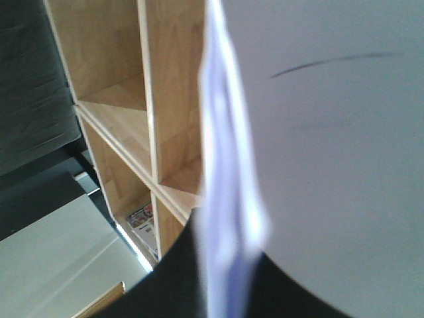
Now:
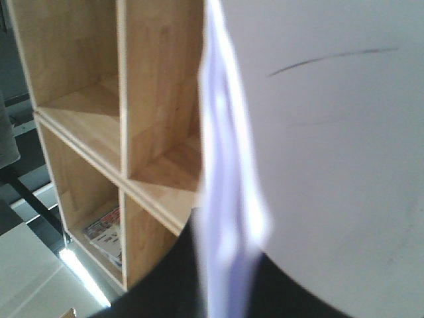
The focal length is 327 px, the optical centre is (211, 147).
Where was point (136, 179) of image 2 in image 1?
[167, 185]
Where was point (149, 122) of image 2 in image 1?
[180, 126]
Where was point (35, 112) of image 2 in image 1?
[76, 106]
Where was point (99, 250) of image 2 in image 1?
[140, 240]
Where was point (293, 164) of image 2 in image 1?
hidden
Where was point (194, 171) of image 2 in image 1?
hidden
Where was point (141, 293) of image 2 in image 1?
on the gripper
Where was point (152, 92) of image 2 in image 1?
[183, 95]
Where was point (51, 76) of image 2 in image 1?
[91, 69]
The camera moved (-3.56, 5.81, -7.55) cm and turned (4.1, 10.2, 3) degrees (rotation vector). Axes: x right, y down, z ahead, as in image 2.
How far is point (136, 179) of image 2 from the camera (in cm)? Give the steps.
Match in image 1: (167, 185)
Lens distortion: small
Without the rotation = (167, 185) rotated by (-4.1, -10.2, -3) degrees = (108, 215)
Disparity in y = 215 − 179 = 36 px
Pixels from centre = 215 − 147 = 68 px
Depth = (focal length × move down − pixels from centre × move ahead) ÷ disparity = (327 × 5.81 − 68 × (-7.55)) ÷ 36 = (1899.87 − (-513.4)) ÷ 36 = 2413.27 ÷ 36 = 67.0 cm
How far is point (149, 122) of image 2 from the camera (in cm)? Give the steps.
Match in image 1: (180, 126)
Lens distortion: small
Without the rotation = (180, 126) rotated by (-4.1, -10.2, -3) degrees = (119, 152)
Disparity in x = 119 − 149 = -30 px
Pixels from centre = 119 − 211 = -92 px
Depth = (focal length × move right − pixels from centre × move ahead) ÷ disparity = (327 × (-3.56) − (-92) × (-7.55)) ÷ (-30) = (-1164.12 − 694.6) ÷ (-30) = -1858.72 ÷ (-30) = 62.0 cm
